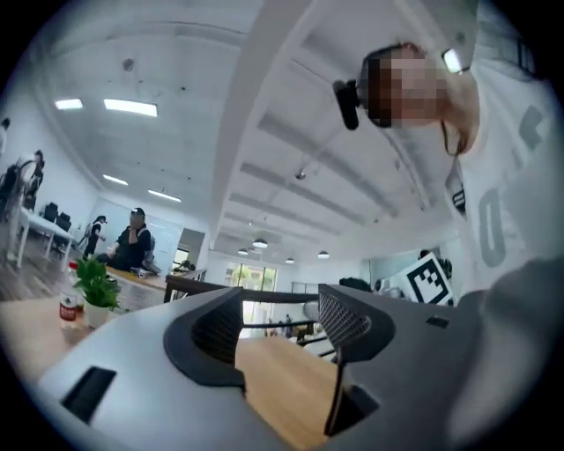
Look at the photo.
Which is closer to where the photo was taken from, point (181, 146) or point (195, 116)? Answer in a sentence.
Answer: That's point (195, 116).
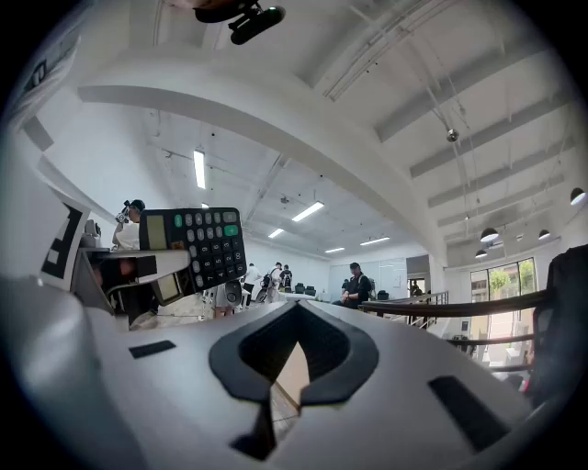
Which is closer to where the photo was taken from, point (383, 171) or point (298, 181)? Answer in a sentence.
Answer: That's point (383, 171).
